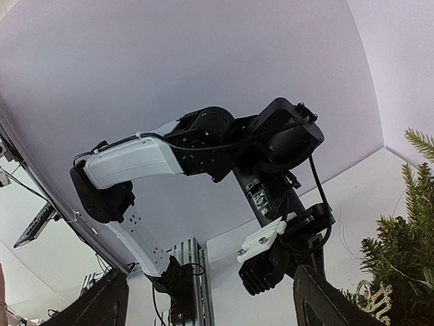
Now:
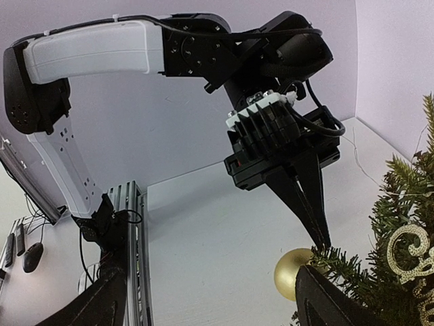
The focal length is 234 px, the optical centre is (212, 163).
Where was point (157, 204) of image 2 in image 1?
[216, 256]
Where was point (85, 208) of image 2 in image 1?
[156, 270]
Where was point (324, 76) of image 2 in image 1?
[347, 118]
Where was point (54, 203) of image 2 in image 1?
[124, 261]
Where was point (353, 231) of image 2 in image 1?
hidden
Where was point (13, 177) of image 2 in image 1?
[85, 241]
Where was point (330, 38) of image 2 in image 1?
[346, 82]
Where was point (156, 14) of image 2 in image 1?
[191, 99]
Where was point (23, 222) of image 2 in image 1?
[94, 277]
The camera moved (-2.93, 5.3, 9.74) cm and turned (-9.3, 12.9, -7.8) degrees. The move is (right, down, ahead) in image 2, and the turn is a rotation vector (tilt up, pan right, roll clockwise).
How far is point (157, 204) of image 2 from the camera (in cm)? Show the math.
Match in image 1: (216, 256)
Lens distortion: too large to triangulate
Depth ≈ 59.9 cm
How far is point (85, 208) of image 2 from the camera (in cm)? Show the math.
Match in image 1: (156, 270)
Lens distortion: too large to triangulate
Depth ≈ 38.4 cm
